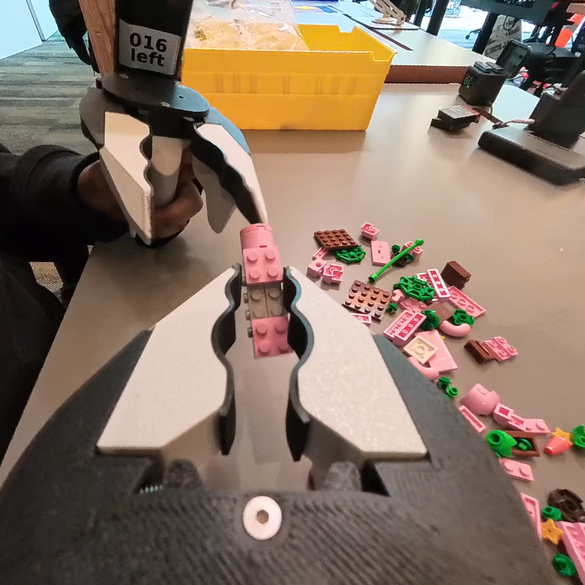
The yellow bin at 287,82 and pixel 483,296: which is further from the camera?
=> the yellow bin at 287,82
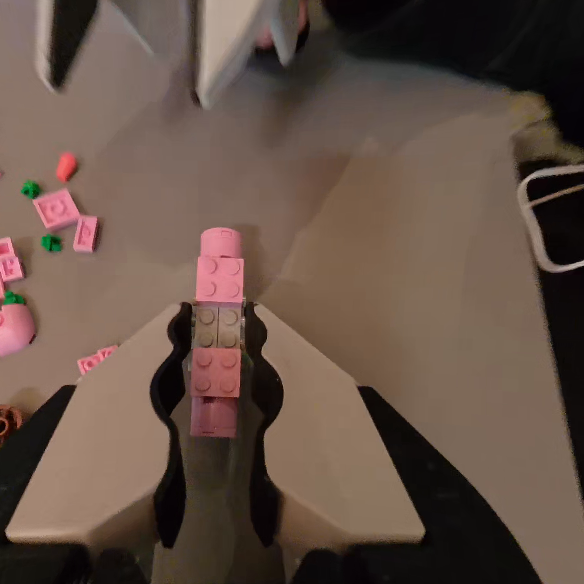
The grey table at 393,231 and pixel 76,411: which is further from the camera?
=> the grey table at 393,231
